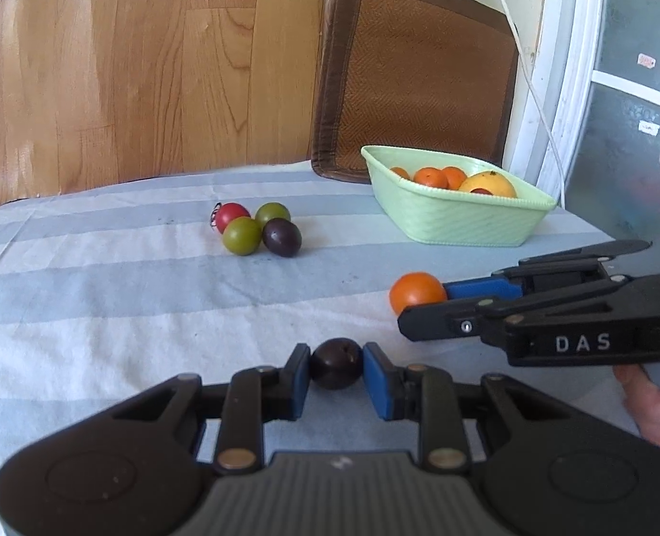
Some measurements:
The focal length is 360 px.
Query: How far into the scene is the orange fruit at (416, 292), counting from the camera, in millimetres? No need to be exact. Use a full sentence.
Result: The photo places the orange fruit at (416, 292) at a depth of 183 mm.
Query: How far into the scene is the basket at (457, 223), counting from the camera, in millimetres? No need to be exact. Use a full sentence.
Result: The photo places the basket at (457, 223) at a depth of 283 mm.
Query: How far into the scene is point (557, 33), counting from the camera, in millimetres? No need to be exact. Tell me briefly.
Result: The photo places point (557, 33) at a depth of 464 mm.
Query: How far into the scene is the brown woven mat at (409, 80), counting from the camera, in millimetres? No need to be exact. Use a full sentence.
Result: The photo places the brown woven mat at (409, 80) at a depth of 466 mm.
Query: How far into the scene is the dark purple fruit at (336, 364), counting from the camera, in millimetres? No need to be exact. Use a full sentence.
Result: The photo places the dark purple fruit at (336, 364) at a depth of 140 mm.
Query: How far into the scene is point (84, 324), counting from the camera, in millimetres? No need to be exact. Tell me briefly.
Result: The photo places point (84, 324) at a depth of 171 mm.
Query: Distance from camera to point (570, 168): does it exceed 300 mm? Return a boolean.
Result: True
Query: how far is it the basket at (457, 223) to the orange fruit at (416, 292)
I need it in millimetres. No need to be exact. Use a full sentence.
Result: The distance from the basket at (457, 223) to the orange fruit at (416, 292) is 127 mm.
